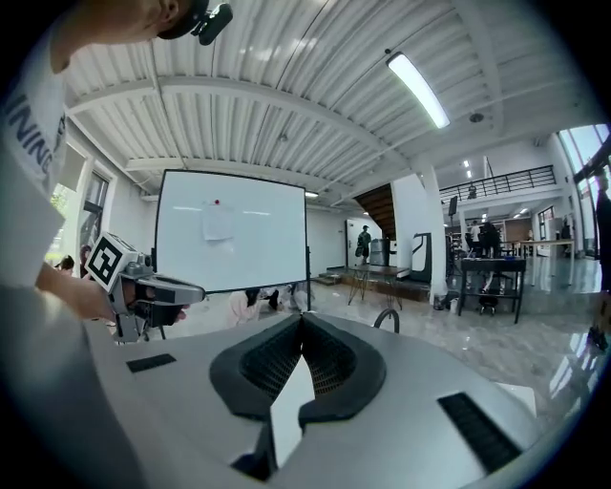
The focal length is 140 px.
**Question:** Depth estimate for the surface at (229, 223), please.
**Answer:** Depth: 1001 millimeters.

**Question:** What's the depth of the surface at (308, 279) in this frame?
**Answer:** Estimated at 1338 millimeters.

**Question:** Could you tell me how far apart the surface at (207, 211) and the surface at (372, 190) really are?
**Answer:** That's roughly 4290 millimeters.

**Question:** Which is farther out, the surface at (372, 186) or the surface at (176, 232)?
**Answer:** The surface at (372, 186) is deeper.

